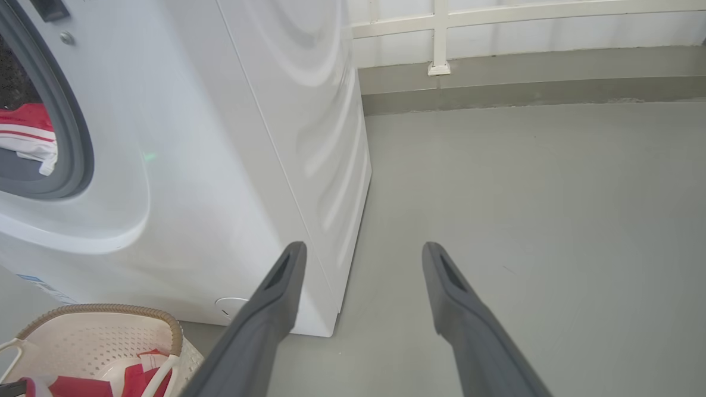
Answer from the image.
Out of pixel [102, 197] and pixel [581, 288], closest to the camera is pixel [102, 197].
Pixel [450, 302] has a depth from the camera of 7.7 centimetres.
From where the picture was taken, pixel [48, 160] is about 32.1 centimetres away.
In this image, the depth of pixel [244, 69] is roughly 21.0 centimetres.
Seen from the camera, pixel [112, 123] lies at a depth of 22.3 centimetres.
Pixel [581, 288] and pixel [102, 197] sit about 62.2 centimetres from each other.
